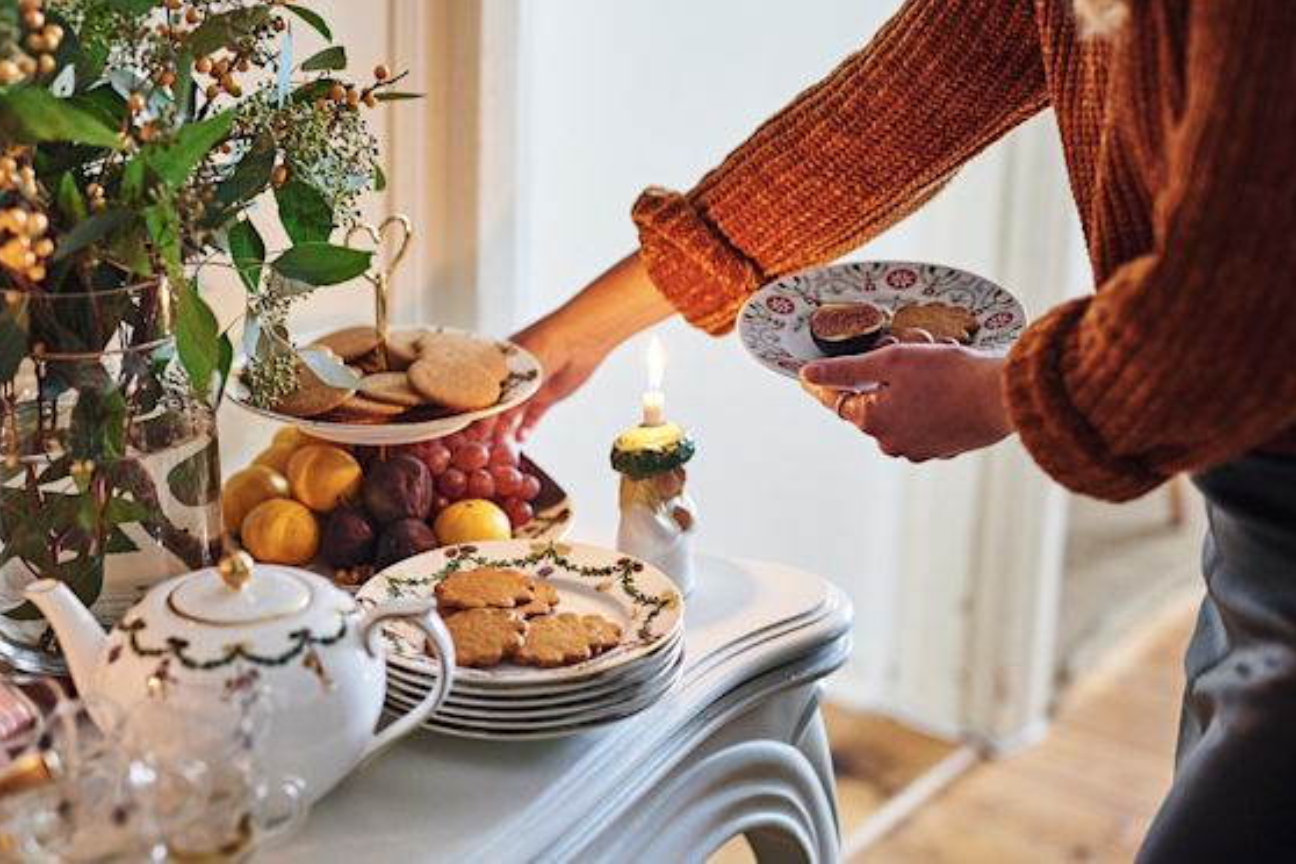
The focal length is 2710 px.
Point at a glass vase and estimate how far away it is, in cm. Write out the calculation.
Pixel: (87, 463)
Edge pixels: (59, 672), (114, 286)
Apparent size = √((114 − 59)² + (672 − 286)²) = 390 px
True size ≈ 23.5 cm
Distance from the camera = focal length × true size ÷ apparent size = 2710 × 23.5 ÷ 390 = 163.3 cm
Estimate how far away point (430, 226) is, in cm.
216.6
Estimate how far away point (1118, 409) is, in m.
1.483
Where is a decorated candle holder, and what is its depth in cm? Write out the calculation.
Pixel: (656, 488)
Edge pixels: (651, 342), (686, 595)
Apparent size = √((686 − 651)² + (595 − 342)²) = 255 px
True size ≈ 17.1 cm
Distance from the camera = focal length × true size ÷ apparent size = 2710 × 17.1 ÷ 255 = 181.7 cm
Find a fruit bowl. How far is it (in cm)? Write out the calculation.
Pixel: (386, 498)
Edge pixels: (224, 512), (563, 488)
Apparent size = √((563 − 224)² + (512 − 488)²) = 340 px
True size ≈ 22.9 cm
Distance from the camera = focal length × true size ÷ apparent size = 2710 × 22.9 ÷ 340 = 182.5 cm
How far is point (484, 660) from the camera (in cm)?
162.0
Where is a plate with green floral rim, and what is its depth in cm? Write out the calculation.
Pixel: (574, 595)
Edge pixels: (358, 598), (684, 605)
Apparent size = √((684 − 358)² + (605 − 598)²) = 326 px
True size ≈ 20.7 cm
Distance from the camera = focal length × true size ÷ apparent size = 2710 × 20.7 ÷ 326 = 172.1 cm
